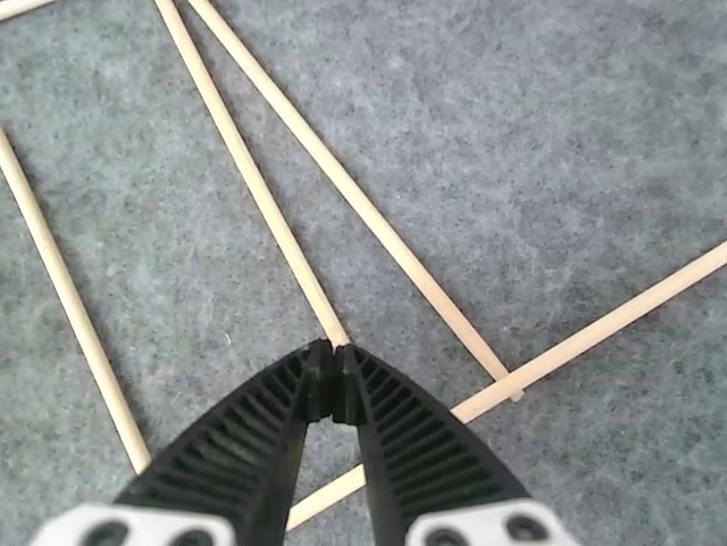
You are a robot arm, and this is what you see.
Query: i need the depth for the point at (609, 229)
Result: 6.4 in.
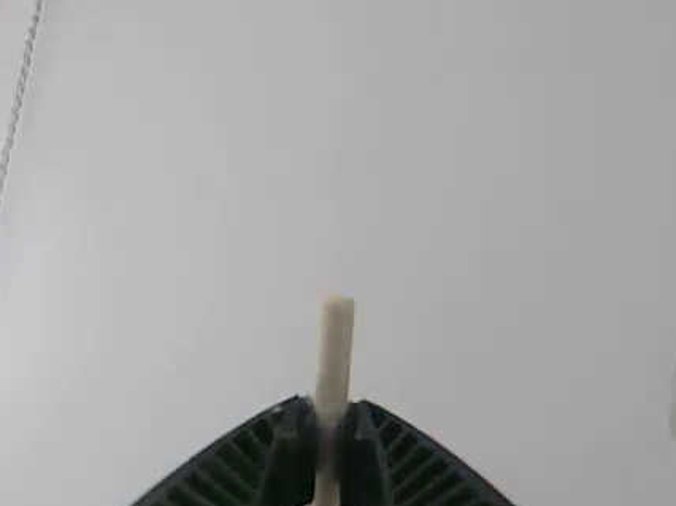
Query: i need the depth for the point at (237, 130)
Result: 19.7 in.
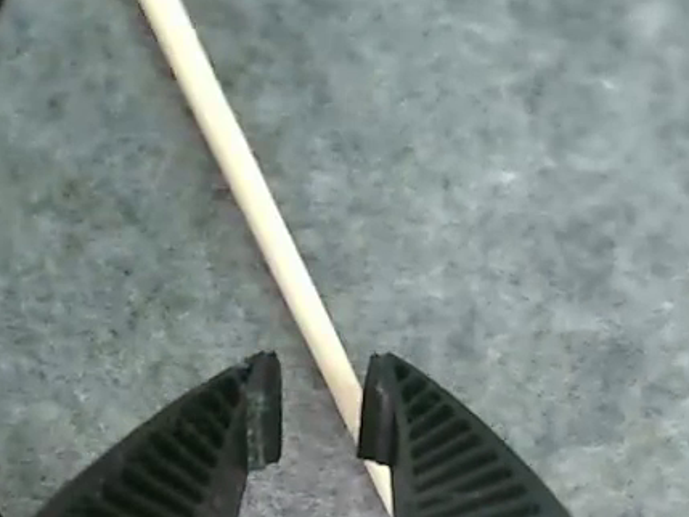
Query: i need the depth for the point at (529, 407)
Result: 5.6 in.
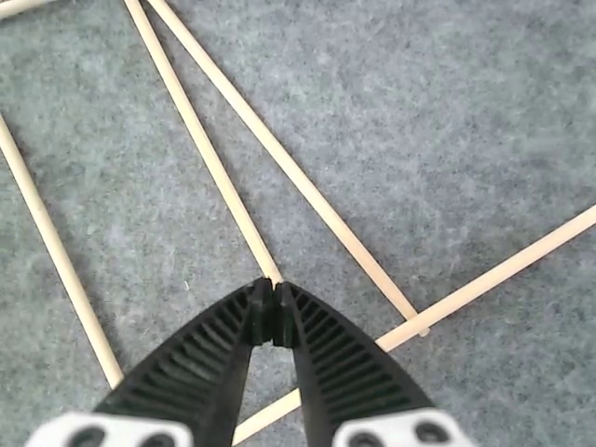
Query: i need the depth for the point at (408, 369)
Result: 6.2 in.
